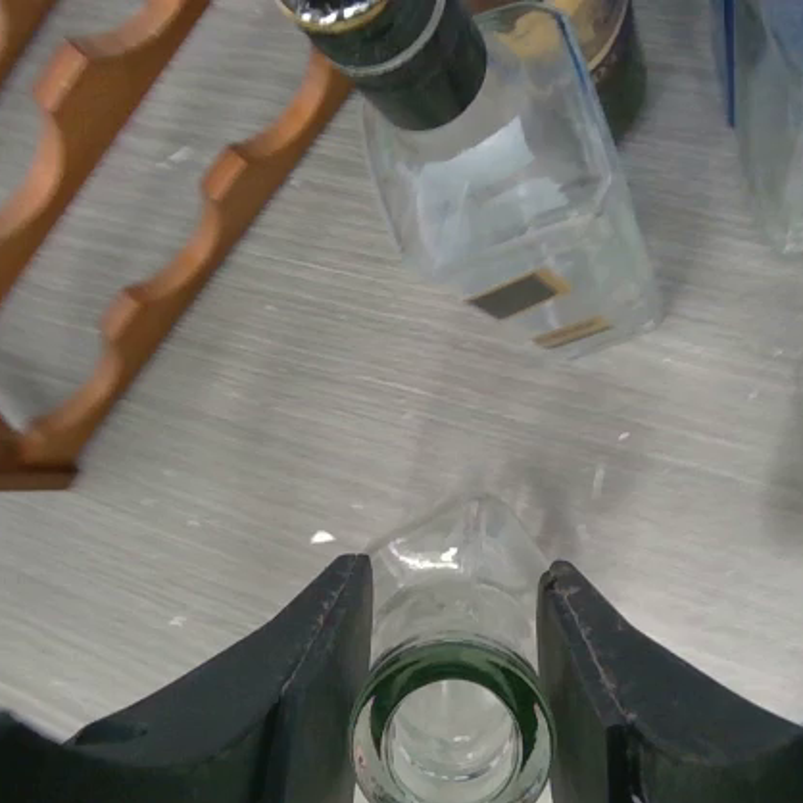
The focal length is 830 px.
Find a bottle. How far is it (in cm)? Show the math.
Location: (498, 173)
Opposite edges: (382, 203), (598, 104)
Size in the image = sqrt((598 - 382)^2 + (203 - 104)^2) = 238 px
Physical size: about 6.4 cm
Distance = focal length * physical size / size in the image = 830 * 6.4 / 238 = 22.3 cm
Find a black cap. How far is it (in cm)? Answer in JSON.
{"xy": [402, 47], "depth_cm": 15.9}
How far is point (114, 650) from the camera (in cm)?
49.6
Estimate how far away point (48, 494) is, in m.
0.51
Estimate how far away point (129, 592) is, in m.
0.49
